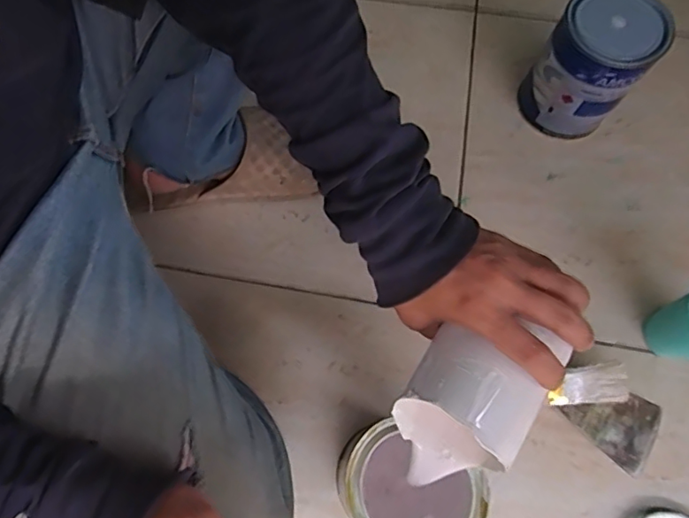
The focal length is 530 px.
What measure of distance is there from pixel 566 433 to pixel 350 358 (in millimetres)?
213

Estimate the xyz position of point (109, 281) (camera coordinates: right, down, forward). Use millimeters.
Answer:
(-169, 16, 366)

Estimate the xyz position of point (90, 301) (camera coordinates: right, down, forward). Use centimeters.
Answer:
(-17.5, 2.9, 34.9)

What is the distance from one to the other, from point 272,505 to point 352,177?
233mm

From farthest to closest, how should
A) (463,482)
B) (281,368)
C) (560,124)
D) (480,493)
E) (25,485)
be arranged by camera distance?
(560,124)
(281,368)
(463,482)
(480,493)
(25,485)

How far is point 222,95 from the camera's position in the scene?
0.486m

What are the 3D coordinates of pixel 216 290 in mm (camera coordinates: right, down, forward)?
(-137, 33, 551)

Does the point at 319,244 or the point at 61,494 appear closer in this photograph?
the point at 61,494

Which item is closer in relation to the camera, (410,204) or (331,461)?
(410,204)

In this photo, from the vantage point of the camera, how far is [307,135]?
0.324m

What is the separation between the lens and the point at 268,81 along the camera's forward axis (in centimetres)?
31.7

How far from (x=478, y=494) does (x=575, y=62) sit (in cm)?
41.0

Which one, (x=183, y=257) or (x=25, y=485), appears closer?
(x=25, y=485)

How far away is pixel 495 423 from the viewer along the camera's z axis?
1.064 feet

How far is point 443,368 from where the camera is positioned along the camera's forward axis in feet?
1.115

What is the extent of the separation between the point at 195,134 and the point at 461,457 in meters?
0.356

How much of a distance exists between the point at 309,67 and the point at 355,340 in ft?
1.020

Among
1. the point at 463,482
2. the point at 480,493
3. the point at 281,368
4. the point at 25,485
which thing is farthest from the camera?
the point at 281,368

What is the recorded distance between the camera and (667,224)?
23.98 inches

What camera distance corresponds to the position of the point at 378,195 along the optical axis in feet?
1.065

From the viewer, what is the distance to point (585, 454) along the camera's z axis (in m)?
0.525

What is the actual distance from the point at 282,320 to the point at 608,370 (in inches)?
12.29

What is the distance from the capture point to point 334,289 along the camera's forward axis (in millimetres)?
552
